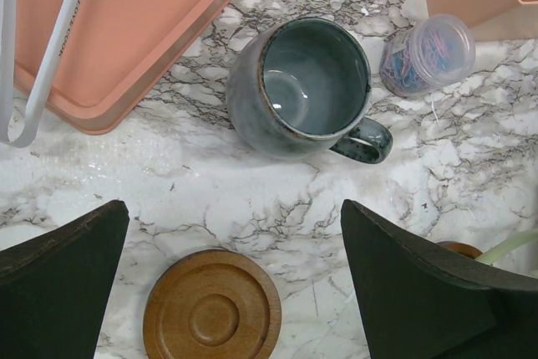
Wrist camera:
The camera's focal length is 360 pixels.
Checking the grey-blue mug at (297, 93) against the pale green mug at (524, 239), the one nearer my gripper is the grey-blue mug.
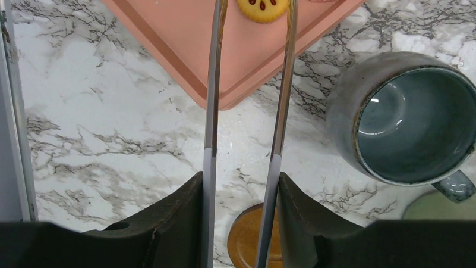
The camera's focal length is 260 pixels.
Checking the tray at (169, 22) against the yellow cookie, the one nearer my gripper is the yellow cookie.
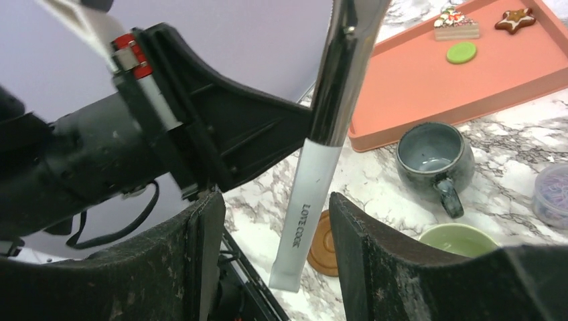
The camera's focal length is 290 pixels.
Checking the round brown coaster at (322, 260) against the pale green glazed mug at (458, 239), the one nearer my gripper is the pale green glazed mug.
